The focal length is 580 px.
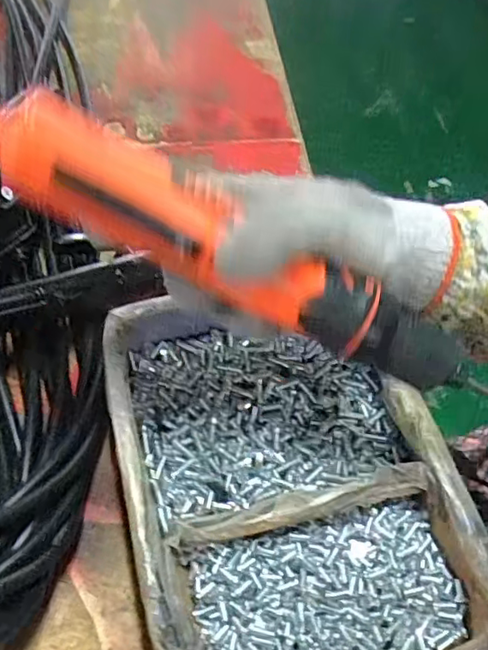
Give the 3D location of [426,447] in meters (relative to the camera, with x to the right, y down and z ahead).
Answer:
(0.104, 0.070, 0.320)

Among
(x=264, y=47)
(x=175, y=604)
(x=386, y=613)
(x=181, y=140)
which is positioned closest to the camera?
(x=175, y=604)

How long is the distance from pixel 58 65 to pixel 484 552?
1.749 feet

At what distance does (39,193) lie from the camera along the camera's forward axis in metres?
0.24

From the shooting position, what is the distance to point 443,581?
0.30 meters

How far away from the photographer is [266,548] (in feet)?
1.02

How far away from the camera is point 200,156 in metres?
0.53

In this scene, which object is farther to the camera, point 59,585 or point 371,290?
point 59,585

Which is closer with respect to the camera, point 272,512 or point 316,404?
point 272,512

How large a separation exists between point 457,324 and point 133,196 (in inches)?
7.17

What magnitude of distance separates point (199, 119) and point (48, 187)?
0.34 metres

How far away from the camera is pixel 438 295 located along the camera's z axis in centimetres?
30.8

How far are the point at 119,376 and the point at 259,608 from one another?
5.79 inches

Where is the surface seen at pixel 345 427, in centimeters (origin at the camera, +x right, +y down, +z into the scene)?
(6.3, 6.4, 35.2)

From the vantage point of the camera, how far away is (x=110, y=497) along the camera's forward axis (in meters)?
0.34

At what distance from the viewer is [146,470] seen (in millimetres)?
332

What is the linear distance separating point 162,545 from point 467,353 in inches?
8.20

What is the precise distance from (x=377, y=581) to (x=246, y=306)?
168 mm

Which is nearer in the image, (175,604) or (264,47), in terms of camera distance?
(175,604)

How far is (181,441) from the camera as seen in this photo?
1.118 ft

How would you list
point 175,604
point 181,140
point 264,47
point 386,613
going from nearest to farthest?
point 175,604 < point 386,613 < point 181,140 < point 264,47

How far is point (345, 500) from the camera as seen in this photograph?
1.001 ft

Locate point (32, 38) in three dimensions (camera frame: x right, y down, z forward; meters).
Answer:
(-0.193, -0.260, 0.570)
